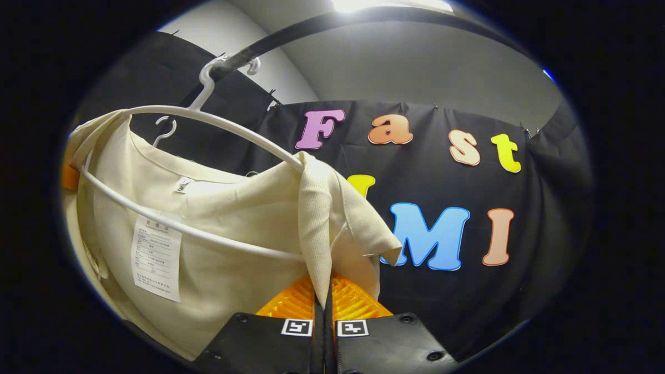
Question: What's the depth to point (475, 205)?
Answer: 583 mm.

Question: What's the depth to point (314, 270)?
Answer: 107 mm.

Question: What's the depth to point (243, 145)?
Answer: 1055 mm.

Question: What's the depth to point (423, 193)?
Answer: 692 mm.

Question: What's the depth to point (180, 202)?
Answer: 135 mm.

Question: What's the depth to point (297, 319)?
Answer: 63 mm.

